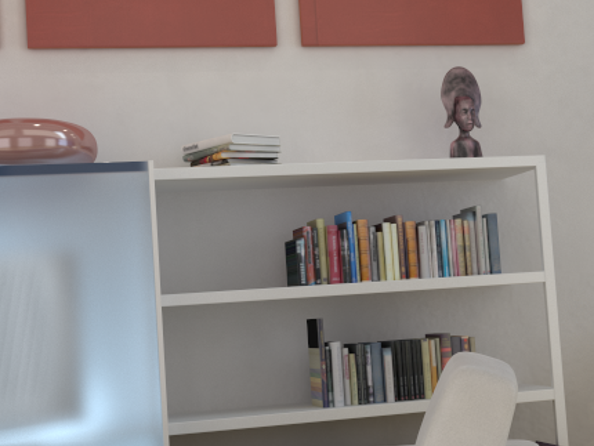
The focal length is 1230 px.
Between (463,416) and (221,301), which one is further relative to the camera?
(221,301)

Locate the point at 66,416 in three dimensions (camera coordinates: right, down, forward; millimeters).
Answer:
(-771, 650, 4165)

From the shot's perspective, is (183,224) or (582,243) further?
(582,243)

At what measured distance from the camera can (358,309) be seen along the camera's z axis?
511 centimetres

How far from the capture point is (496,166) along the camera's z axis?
4.81 m

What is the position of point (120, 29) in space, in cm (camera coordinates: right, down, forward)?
(-71, -78, 496)

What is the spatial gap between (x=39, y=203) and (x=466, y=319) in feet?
6.38

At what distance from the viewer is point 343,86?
5183mm

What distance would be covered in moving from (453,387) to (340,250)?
183 cm

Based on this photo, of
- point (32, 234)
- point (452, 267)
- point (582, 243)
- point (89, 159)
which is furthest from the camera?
point (582, 243)

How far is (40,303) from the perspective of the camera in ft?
13.7

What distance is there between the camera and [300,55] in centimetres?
516

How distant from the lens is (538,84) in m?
5.38

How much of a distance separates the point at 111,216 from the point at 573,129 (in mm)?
2227

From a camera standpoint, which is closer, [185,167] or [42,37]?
[185,167]

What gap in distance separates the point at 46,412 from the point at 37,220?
646 millimetres

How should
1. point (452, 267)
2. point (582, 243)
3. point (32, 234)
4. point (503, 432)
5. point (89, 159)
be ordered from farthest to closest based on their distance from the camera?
point (582, 243)
point (452, 267)
point (89, 159)
point (32, 234)
point (503, 432)

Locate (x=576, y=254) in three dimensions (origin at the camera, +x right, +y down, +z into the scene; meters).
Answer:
(1.23, 0.14, 5.35)

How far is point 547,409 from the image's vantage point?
5255 millimetres

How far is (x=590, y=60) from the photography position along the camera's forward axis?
17.9 feet

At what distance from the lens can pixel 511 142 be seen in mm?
5328

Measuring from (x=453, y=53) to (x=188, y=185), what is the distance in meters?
1.36

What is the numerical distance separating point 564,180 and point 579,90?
41 cm
